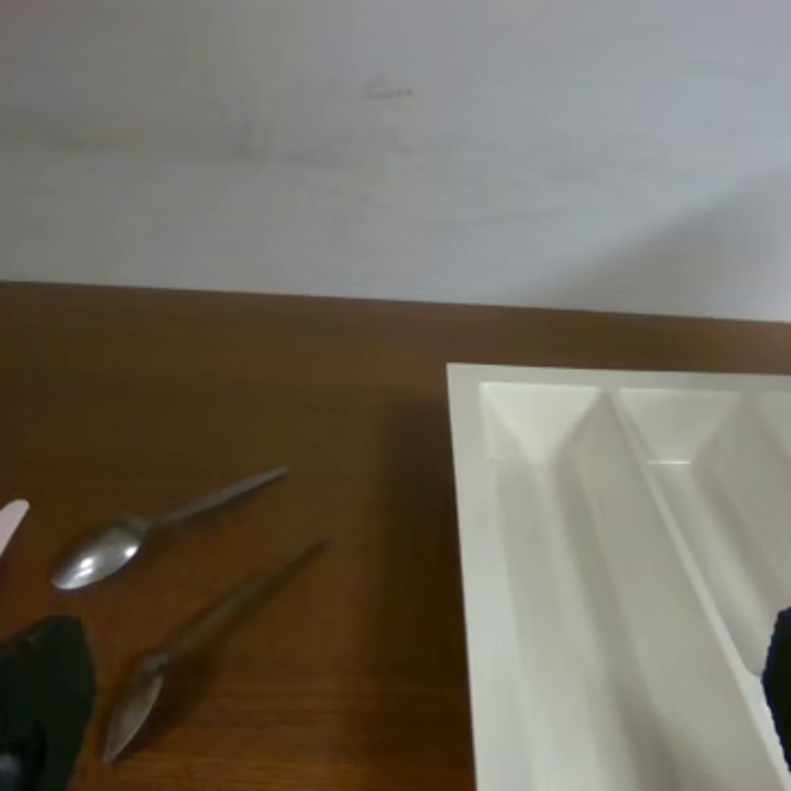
Does the metal spoon at (x=93, y=559) sit on the left-hand side of the gripper in this picture? Answer yes or no. Yes
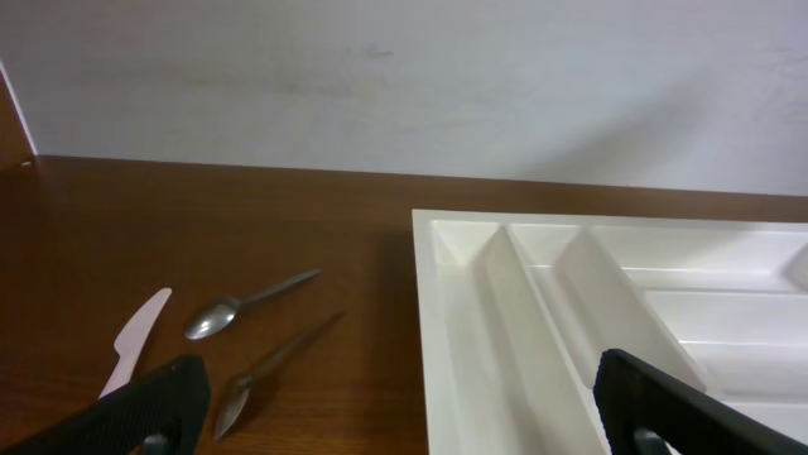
Does the white plastic knife sit on the left-hand side of the gripper in this picture? Answer yes or no. Yes
